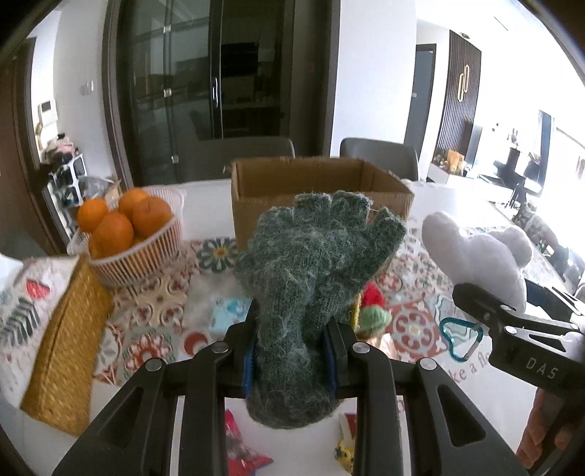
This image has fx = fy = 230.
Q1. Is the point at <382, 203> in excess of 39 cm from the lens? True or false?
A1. false

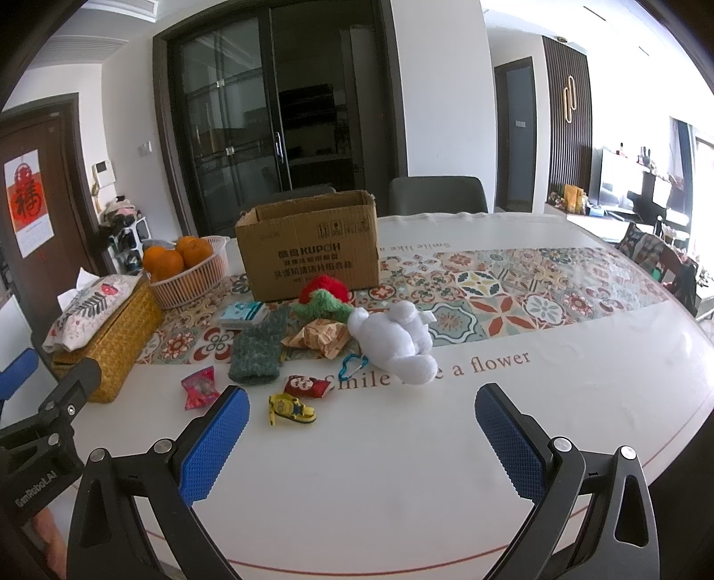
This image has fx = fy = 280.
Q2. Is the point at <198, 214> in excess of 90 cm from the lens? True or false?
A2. true

